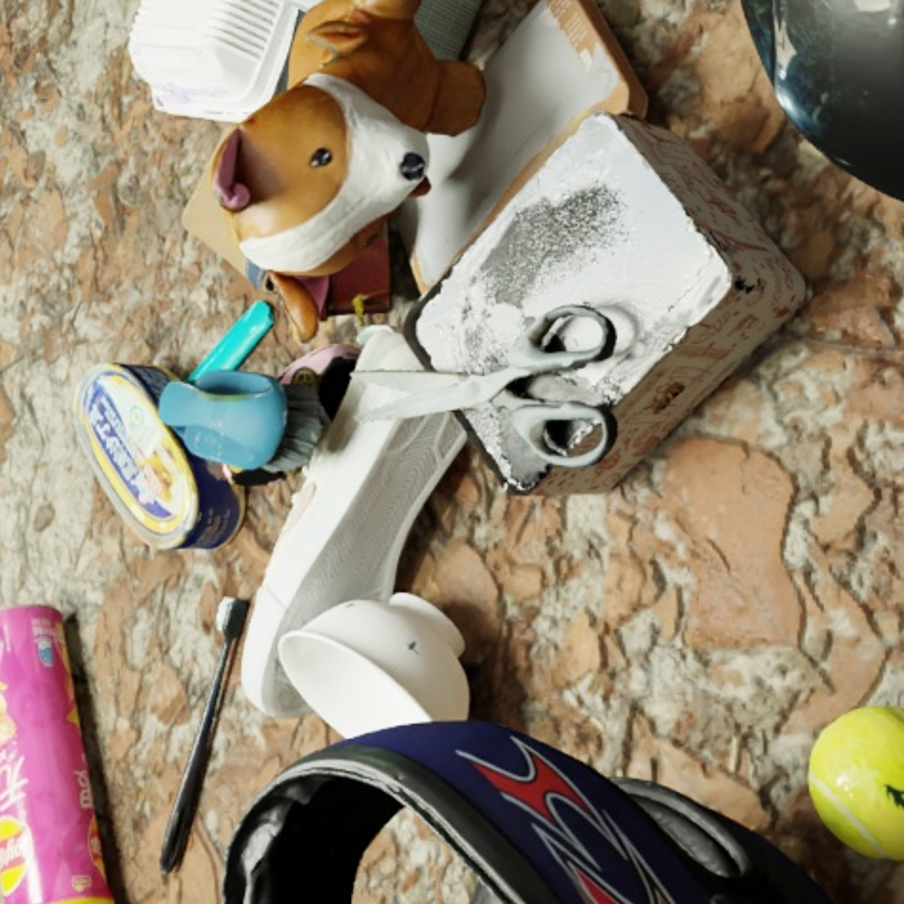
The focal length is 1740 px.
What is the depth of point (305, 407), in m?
1.069
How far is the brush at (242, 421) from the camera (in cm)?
101.0
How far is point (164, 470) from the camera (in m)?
1.139
